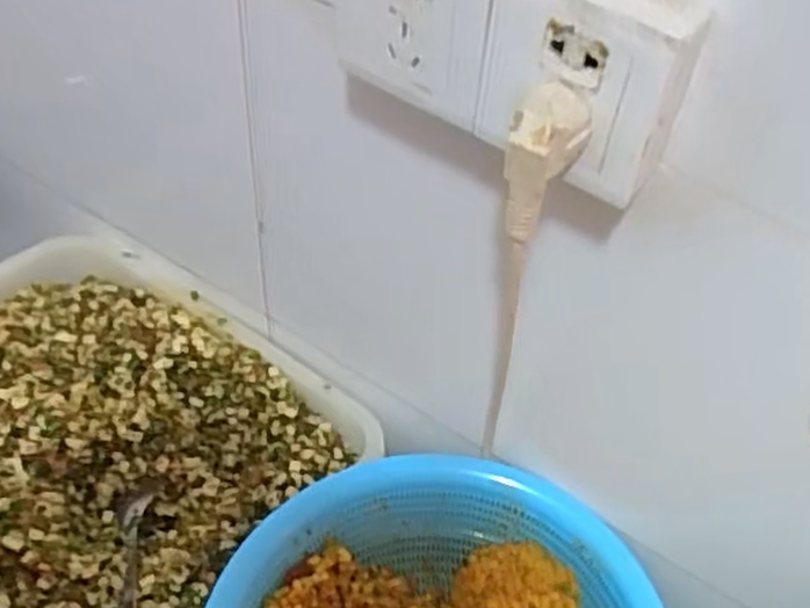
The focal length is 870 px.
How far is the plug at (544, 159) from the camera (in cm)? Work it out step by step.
Endpoints: (577, 91), (505, 236)
Real size ≈ 7.4 cm
Apparent size = √((577 - 505)² + (236 - 91)²) = 162 px
Distance from the camera = focal length · real size / apparent size = 870 · 7.4 / 162 = 39.7 cm
